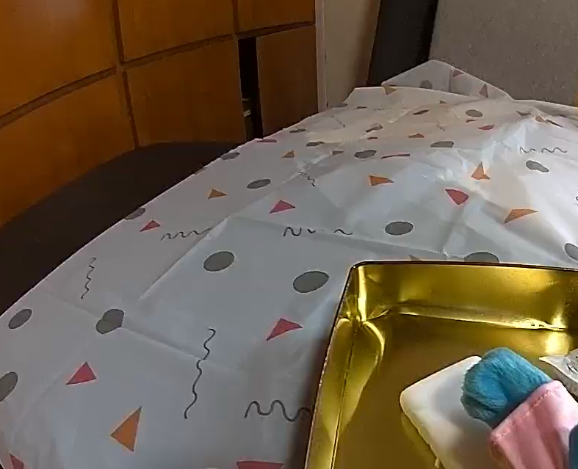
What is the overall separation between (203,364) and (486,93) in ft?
2.92

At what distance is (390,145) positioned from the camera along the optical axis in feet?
2.04

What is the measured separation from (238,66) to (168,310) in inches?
39.82

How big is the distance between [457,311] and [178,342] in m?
0.22

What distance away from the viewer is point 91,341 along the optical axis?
364 mm

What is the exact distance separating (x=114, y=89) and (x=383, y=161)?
0.68 meters

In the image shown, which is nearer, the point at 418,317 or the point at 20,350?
the point at 418,317

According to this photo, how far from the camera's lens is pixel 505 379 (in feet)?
0.61

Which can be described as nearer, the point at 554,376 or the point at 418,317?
the point at 554,376

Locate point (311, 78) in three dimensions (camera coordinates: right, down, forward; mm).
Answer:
(54, -547, 1521)

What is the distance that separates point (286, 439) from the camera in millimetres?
245

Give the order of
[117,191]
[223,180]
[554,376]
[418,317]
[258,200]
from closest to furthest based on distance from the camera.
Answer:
[554,376]
[418,317]
[258,200]
[223,180]
[117,191]

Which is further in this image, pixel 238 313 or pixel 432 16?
pixel 432 16

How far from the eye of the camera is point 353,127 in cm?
80.1

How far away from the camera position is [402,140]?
2.086 feet

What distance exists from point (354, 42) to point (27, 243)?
1.20 meters

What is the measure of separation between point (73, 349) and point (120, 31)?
2.620 feet

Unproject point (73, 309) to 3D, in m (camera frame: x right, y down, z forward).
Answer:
(-0.218, 0.060, 0.413)

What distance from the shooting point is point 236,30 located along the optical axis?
119.0 cm

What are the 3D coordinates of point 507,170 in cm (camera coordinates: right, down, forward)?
(25.4, -8.7, 49.7)

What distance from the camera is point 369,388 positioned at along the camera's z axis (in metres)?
0.27

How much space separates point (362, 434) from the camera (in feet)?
0.80

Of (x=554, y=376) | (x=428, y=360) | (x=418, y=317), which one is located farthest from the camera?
(x=418, y=317)
